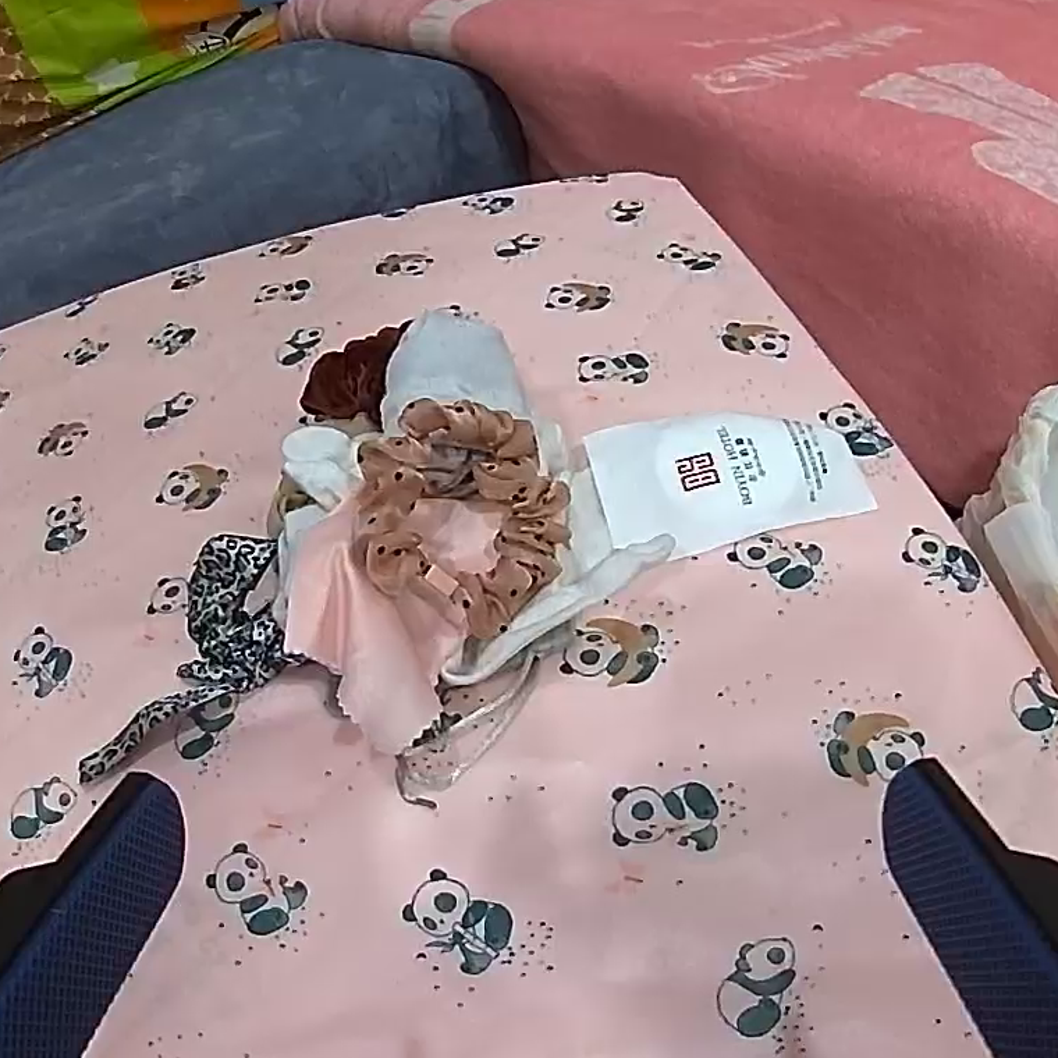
Query: If this image were projected onto a see-through screen, is the blue cushion at (287, 138) on the left or right for viewers behind the screen?
Result: Right.
Query: When adding a border on one side to centre the blue cushion at (287, 138), which side gets the border, right or left?
Result: Left.
